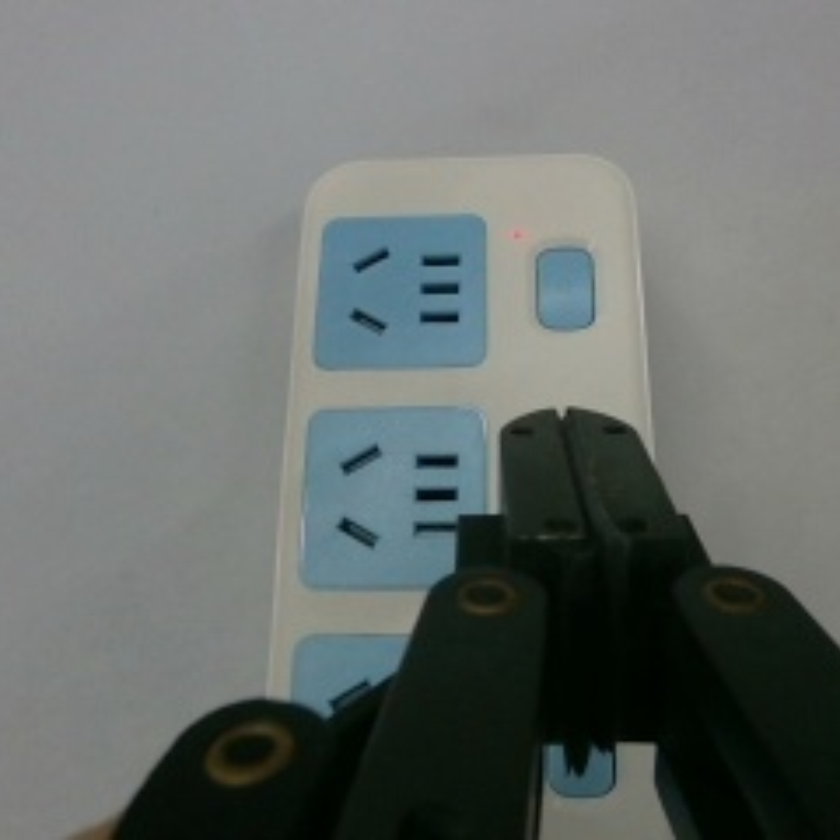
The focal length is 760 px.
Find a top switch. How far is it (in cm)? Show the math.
Position in the image: (565, 292)
Opposite edges: (537, 288), (593, 288)
Span in the image = 593 - 537 = 56 px
Actual span ≈ 1.1 cm
Depth = focal length × actual span / span in the image = 760 × 1.1 / 56 = 14.9 cm
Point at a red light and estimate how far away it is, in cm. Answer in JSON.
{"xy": [516, 232], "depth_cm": 15.7}
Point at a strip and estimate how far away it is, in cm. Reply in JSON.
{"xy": [460, 194], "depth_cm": 16.0}
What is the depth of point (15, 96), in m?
0.208
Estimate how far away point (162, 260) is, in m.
0.190
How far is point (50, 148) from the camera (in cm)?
20.2
